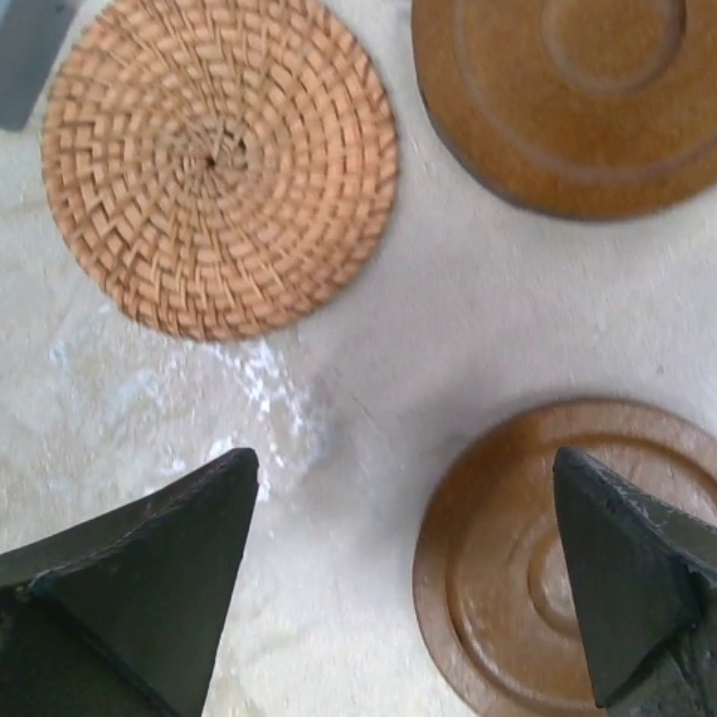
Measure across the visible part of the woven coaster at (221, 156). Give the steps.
Real span ≈ 10.7 cm
Edge pixels: (44, 169), (396, 169)
Apparent span = 396 - 44 = 352 px
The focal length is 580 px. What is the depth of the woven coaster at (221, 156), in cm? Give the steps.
Depth = focal length · real span / apparent span = 580 · 10.7 / 352 = 17.6 cm
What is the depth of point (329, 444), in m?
0.182
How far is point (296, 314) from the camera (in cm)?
17.2
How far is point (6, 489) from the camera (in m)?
0.189
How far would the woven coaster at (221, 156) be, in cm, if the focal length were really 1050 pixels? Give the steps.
Depth = focal length · real span / apparent span = 1050 · 10.7 / 352 = 31.9 cm
